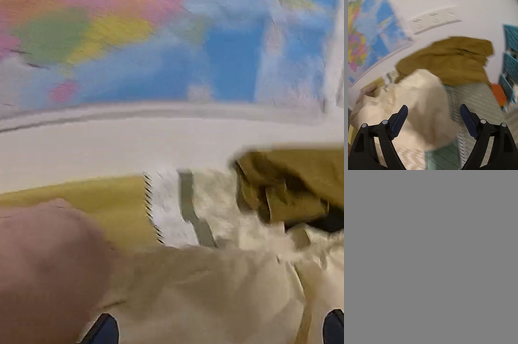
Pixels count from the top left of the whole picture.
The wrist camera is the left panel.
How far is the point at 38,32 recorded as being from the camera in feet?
1.019

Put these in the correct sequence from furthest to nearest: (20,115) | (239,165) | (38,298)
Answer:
(239,165), (20,115), (38,298)

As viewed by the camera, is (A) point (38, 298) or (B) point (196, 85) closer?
(A) point (38, 298)

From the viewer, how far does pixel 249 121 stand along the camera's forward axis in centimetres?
45.6

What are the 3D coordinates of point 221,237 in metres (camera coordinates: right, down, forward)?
(0.067, 0.088, 0.389)

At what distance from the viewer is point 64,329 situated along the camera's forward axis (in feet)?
0.702

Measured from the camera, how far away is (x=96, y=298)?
0.786 ft

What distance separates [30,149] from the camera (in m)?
0.384

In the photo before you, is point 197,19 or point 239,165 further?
point 239,165

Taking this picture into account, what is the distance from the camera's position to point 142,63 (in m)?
0.375

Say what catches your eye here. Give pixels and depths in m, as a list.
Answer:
- large cream garment (218, 338): 0.211 m
- wall map (74, 12): 0.315 m

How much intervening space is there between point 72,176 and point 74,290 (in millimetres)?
219

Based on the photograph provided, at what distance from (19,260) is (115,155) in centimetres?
21.5

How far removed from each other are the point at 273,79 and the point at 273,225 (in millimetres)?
228

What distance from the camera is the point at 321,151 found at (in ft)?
1.531

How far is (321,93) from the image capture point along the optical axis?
1.513 feet

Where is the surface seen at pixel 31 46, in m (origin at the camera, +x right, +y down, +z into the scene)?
(-0.177, -0.162, 0.316)

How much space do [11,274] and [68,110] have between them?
0.222m
